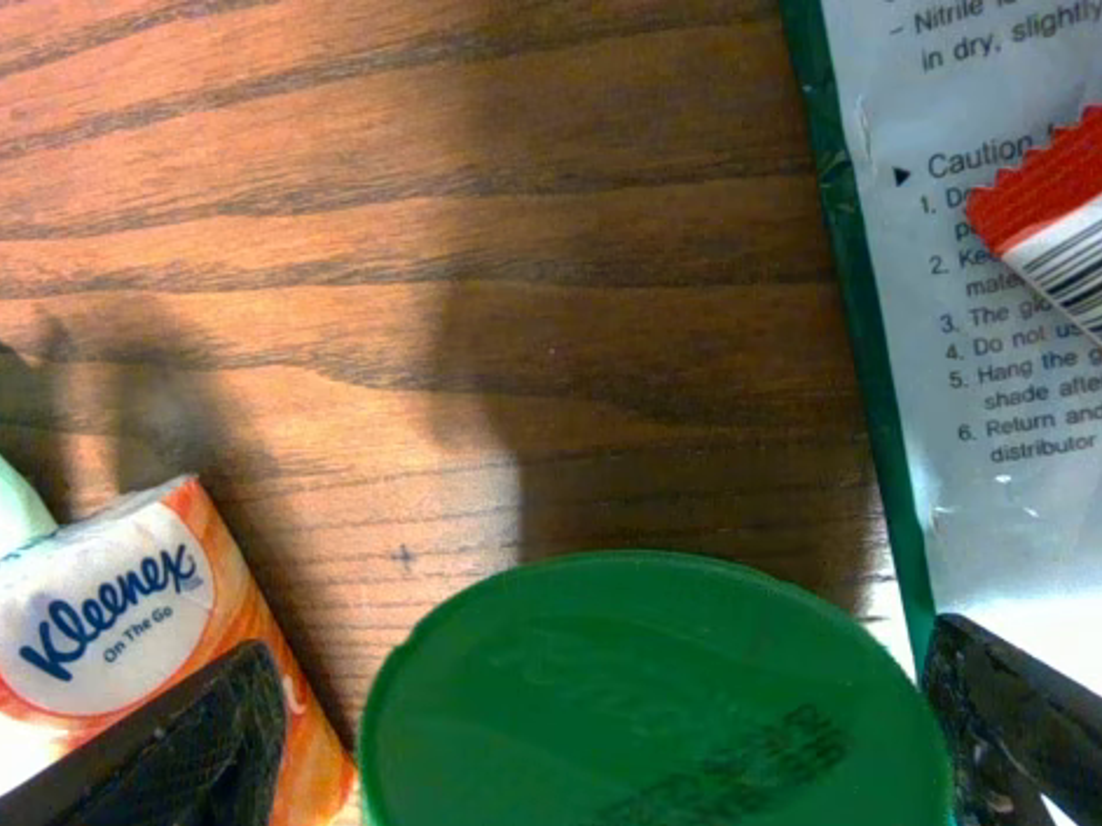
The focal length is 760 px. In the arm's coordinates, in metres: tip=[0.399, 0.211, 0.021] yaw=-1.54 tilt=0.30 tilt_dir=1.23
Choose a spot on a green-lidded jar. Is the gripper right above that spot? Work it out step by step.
Green-lidded jar: at (651, 703)
Going straight down, the gripper lands at: (582, 696)
Gap right in the picture ≈ 0.010 m
Gap up in the picture ≈ 0.011 m
Picture right, in the arm's axes = (cos(yaw), sin(yaw)) = (cos(-1.54), sin(-1.54)) = (0.031, -1.000)
Picture up, in the arm's axes = (-sin(yaw), cos(yaw)) = (1.000, 0.031)
Move = gap right * picture right + gap up * picture up = 0.010 * (0.031, -1.000) + 0.011 * (1.000, 0.031) = (0.011, -0.010) m
Target = tip + move = (0.399, 0.211) + (0.011, -0.010) = (0.410, 0.201) m
Distance to move = sqrt(0.011^2 + (-0.010)^2) = 0.015 m
Lined up (within 0.02 m)? 0.015 < 0.02, so yes
